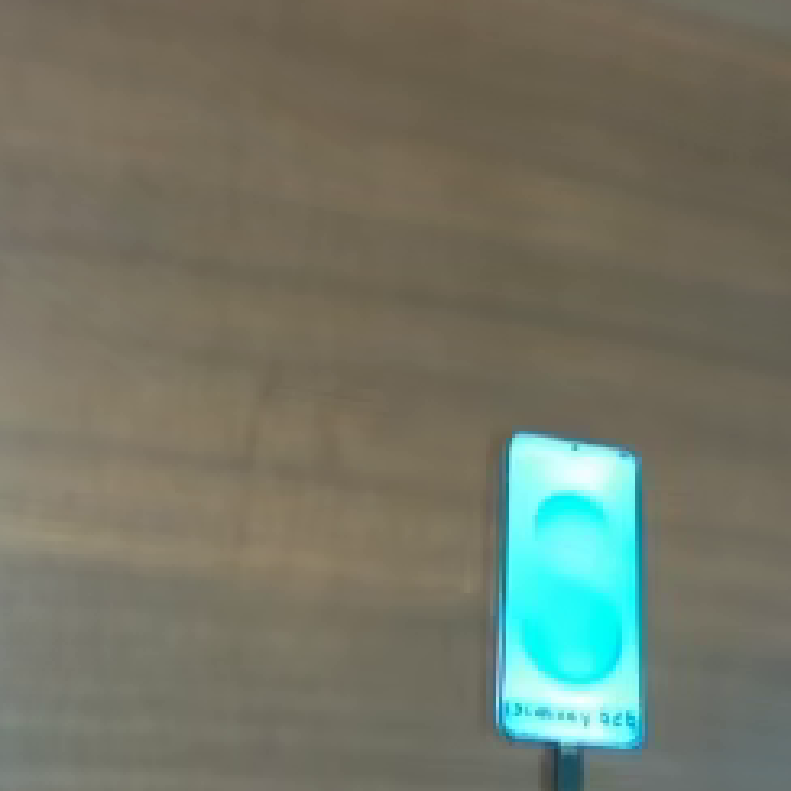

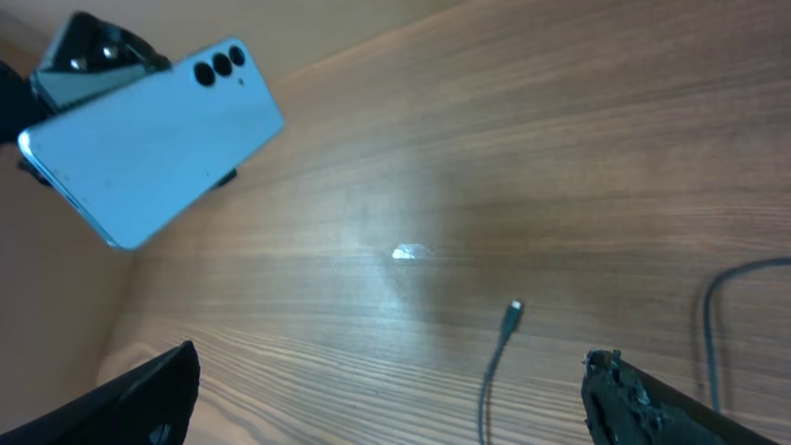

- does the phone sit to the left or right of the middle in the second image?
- Left.
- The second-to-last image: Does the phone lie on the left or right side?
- Right.
